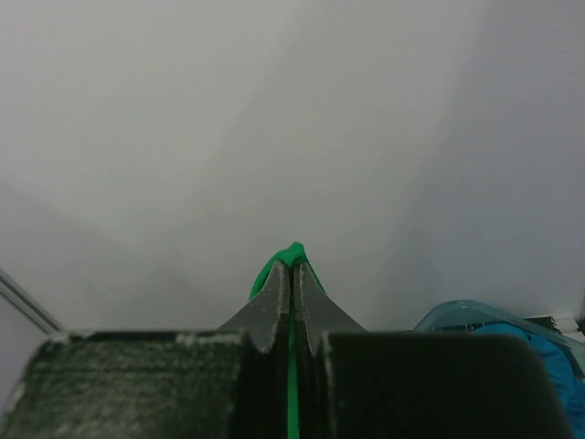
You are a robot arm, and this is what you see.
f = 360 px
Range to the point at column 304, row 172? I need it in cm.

57.4 cm

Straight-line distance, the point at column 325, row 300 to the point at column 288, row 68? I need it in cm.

44.4 cm

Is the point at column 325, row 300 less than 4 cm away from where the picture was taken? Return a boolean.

false

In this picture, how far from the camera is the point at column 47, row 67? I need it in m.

0.514 m

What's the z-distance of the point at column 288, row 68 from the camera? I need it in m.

0.481 m

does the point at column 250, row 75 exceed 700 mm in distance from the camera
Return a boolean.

false

